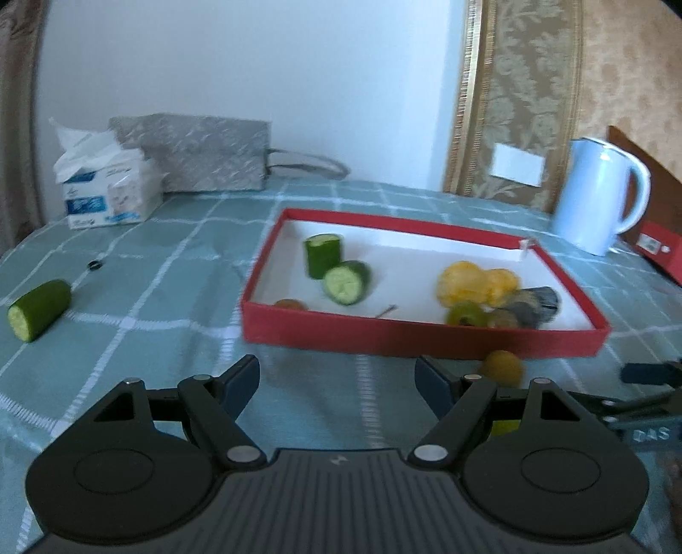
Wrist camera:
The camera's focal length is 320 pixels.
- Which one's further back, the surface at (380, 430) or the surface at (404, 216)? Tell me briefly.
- It would be the surface at (404, 216).
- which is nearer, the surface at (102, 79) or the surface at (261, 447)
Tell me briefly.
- Pretty sure it's the surface at (261, 447).
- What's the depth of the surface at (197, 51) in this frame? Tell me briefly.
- The surface at (197, 51) sits about 57.6 cm away.
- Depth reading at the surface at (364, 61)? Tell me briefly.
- Approximately 64.1 cm.
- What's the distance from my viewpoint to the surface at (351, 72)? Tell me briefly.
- It's about 65.4 cm away.
